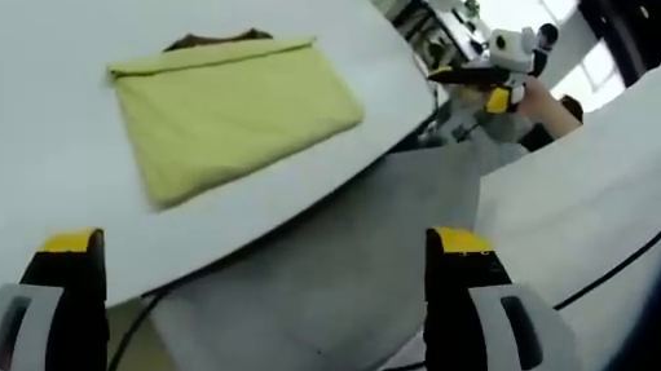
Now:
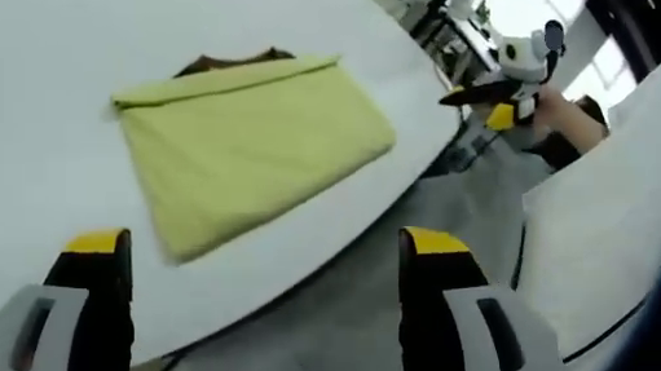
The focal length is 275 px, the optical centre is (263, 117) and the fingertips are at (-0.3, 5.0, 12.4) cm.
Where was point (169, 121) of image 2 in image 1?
[159, 89]
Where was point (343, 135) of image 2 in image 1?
[313, 107]
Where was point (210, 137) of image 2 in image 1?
[193, 103]
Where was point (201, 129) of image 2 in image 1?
[186, 97]
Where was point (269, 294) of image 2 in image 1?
[242, 240]
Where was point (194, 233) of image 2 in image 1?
[177, 183]
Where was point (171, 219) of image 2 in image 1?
[157, 172]
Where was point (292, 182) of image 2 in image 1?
[267, 144]
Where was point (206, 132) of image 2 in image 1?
[190, 99]
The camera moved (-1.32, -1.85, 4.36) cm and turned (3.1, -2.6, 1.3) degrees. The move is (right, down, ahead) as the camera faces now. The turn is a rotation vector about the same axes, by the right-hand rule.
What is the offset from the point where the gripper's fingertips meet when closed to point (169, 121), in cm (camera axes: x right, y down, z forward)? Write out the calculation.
In image 1: (159, 89)
Lens distortion: too large to triangulate
Estimated depth ≈ 28.3 cm
Right of the camera ≈ -10.1 cm
Down from the camera ≈ 0.4 cm
Offset = (right, down, depth) - fingertips = (-10.1, 0.4, 28.3) - (-0.3, 5.0, 12.4) = (-9.8, -4.6, 15.9) cm
Between the fingers? no
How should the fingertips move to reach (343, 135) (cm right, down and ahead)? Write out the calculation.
In image 1: (313, 107)
Lens distortion: too large to triangulate
Estimated depth ≈ 36.1 cm
Right of the camera ≈ 10.8 cm
Down from the camera ≈ 2.3 cm
Offset = (right, down, depth) - fingertips = (10.8, 2.3, 36.1) - (-0.3, 5.0, 12.4) = (11.1, -2.7, 23.7) cm
Between the fingers? no
